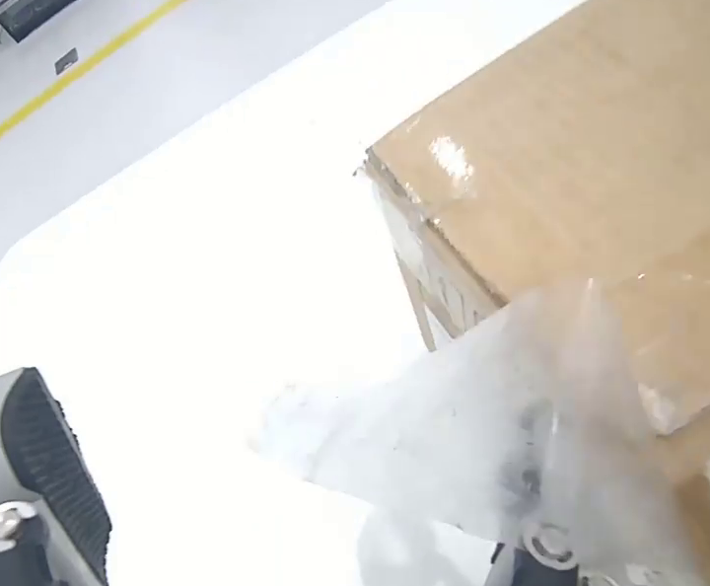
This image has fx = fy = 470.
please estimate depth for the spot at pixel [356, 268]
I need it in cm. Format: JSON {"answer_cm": 34.9}
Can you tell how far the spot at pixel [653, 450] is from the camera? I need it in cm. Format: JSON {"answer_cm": 9.8}
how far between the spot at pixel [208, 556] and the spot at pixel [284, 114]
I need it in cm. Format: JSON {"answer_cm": 37.2}
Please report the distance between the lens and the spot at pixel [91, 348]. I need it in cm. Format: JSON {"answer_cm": 37.9}
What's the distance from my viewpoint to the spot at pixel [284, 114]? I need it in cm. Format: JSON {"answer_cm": 44.9}
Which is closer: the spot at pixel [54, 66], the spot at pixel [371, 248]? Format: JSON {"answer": "spot at pixel [371, 248]"}
